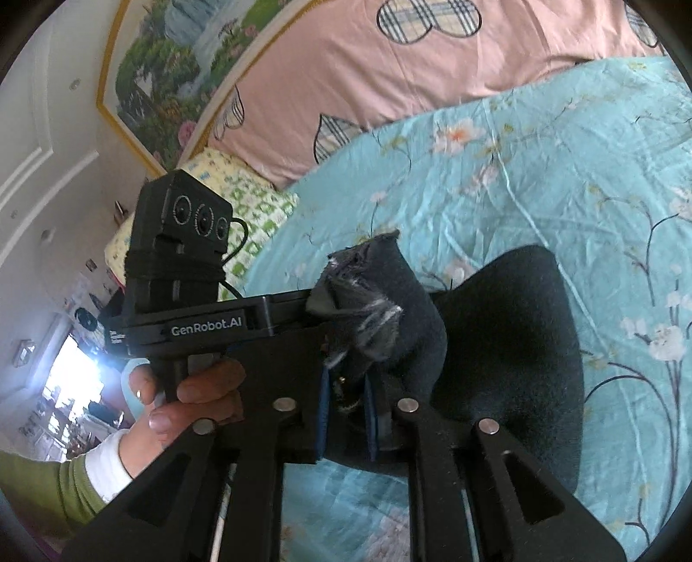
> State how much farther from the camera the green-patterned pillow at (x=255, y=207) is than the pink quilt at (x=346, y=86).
18.3 cm
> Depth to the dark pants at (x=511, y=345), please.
10.6 cm
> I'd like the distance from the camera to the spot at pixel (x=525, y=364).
9.9 cm
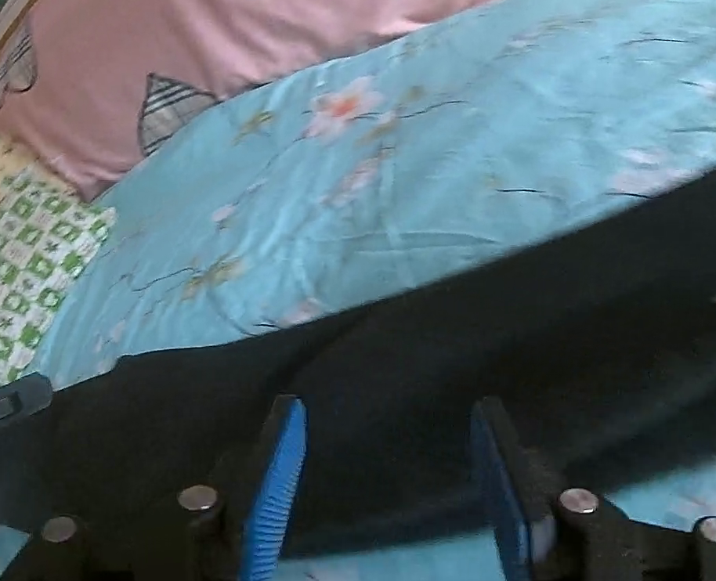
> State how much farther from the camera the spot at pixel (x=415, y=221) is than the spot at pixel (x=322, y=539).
13.7 cm
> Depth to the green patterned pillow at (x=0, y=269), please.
60.5 cm
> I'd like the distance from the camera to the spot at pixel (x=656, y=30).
29.1 cm
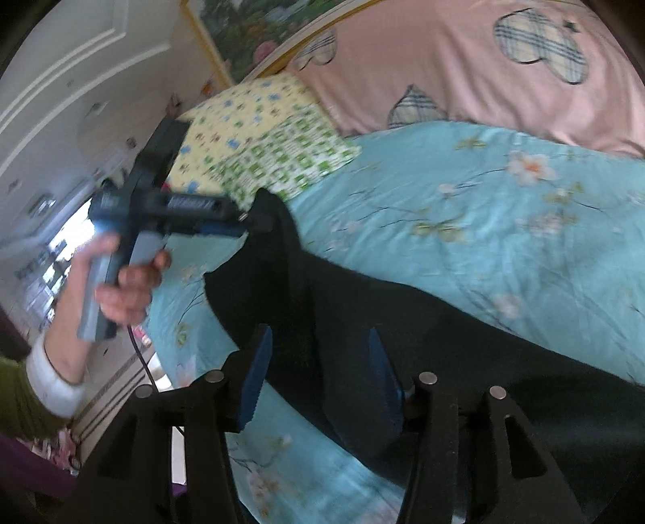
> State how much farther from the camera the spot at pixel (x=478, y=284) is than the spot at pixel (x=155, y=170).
4.9 cm
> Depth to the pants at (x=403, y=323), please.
19.9 cm
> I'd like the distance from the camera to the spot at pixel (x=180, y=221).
18.3 cm
